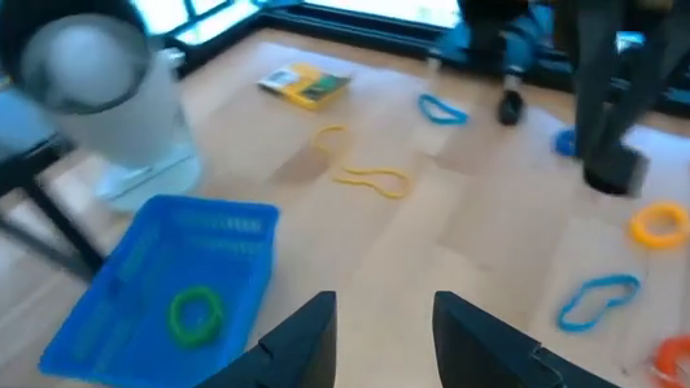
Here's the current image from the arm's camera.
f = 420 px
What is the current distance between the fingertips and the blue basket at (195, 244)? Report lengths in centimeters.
It measures 29.5 cm.
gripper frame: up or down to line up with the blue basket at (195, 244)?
Go down.
